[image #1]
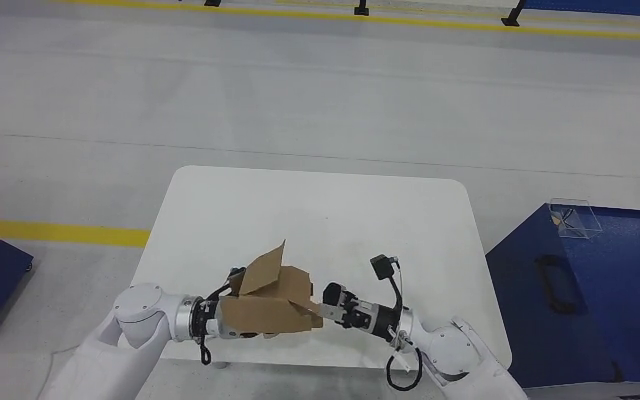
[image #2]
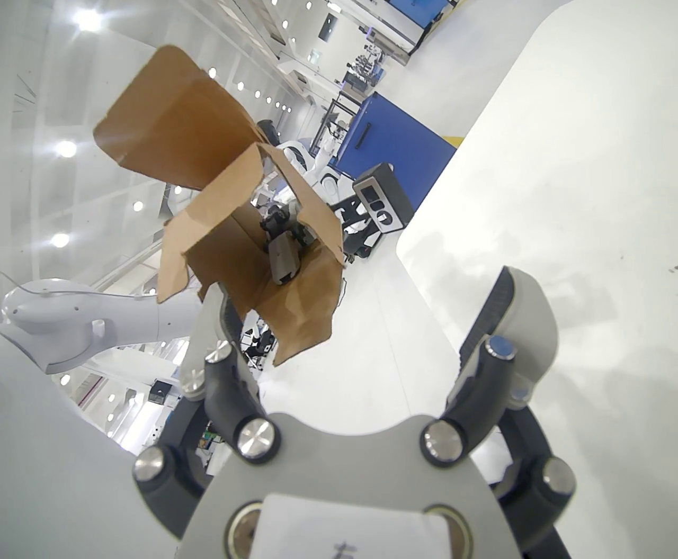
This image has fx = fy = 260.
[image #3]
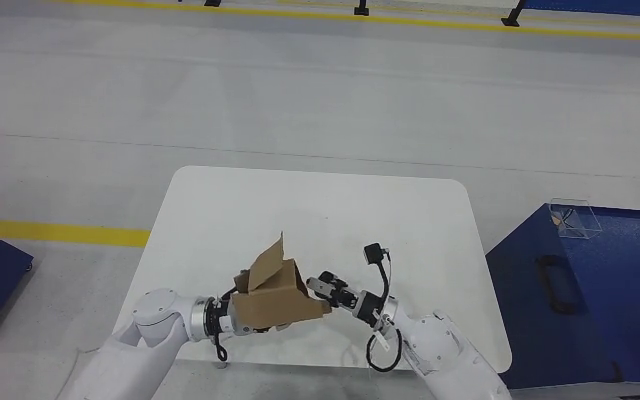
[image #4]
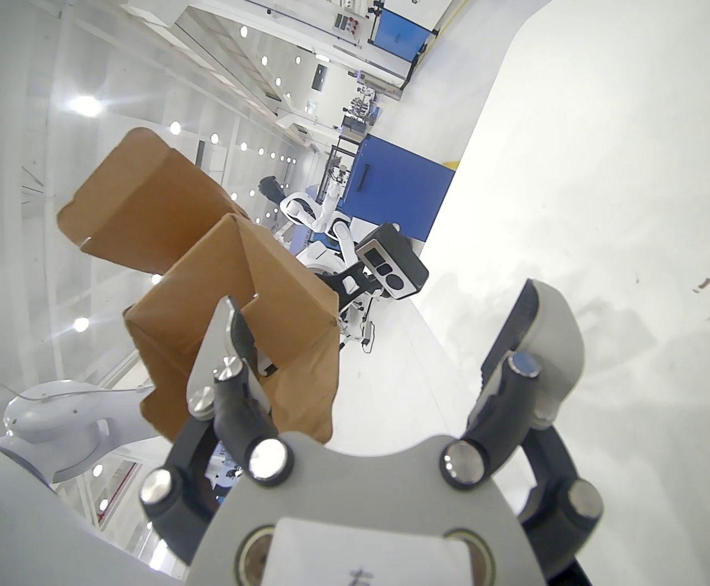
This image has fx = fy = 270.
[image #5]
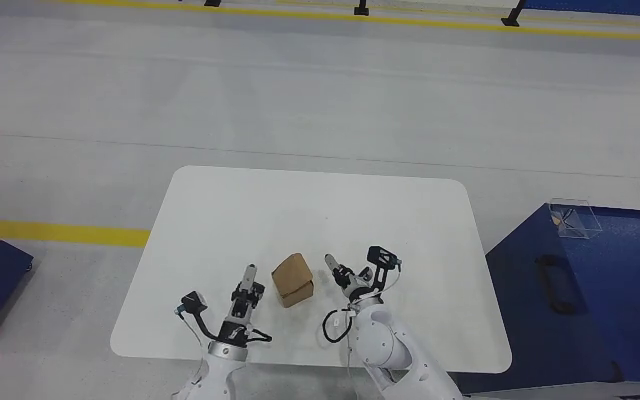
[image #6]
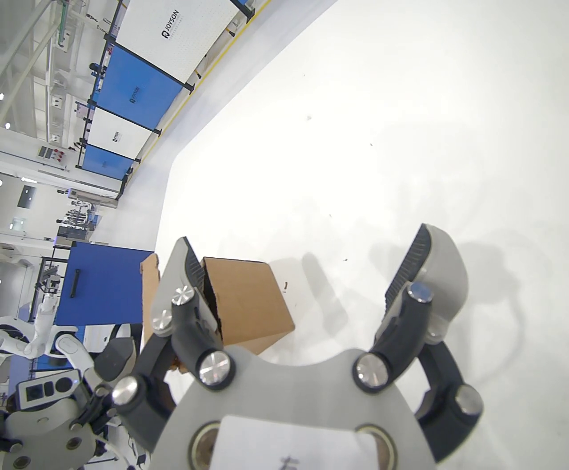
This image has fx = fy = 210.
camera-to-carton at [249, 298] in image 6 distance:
19.7 cm.
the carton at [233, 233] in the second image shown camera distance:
20.7 cm.
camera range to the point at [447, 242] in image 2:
46.4 cm.
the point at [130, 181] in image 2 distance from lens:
456.5 cm.
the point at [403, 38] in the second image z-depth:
448.5 cm.
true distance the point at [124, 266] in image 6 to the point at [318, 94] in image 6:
134.7 cm.
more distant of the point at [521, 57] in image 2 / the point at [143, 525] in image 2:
The point at [521, 57] in image 2.
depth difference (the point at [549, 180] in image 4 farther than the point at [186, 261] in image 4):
19.0 cm.
